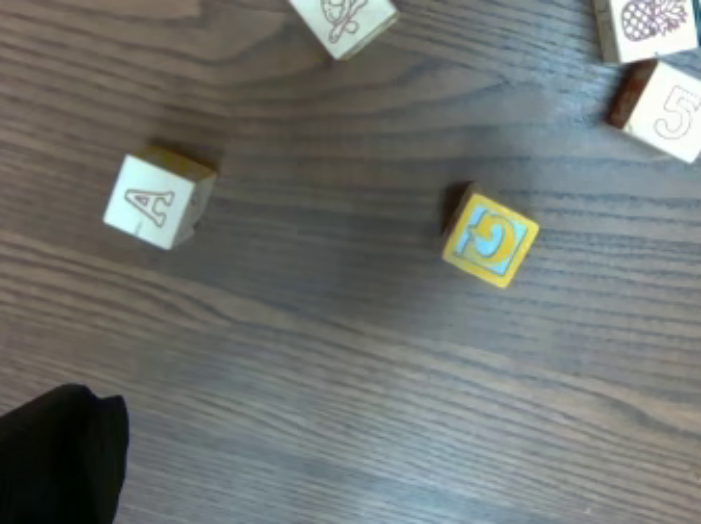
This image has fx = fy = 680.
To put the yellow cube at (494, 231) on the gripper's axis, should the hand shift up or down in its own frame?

You'd move down.

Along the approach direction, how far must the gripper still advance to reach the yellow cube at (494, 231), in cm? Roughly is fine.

Approximately 16 centimetres.

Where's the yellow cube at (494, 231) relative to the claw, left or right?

Pretty sure it's right.

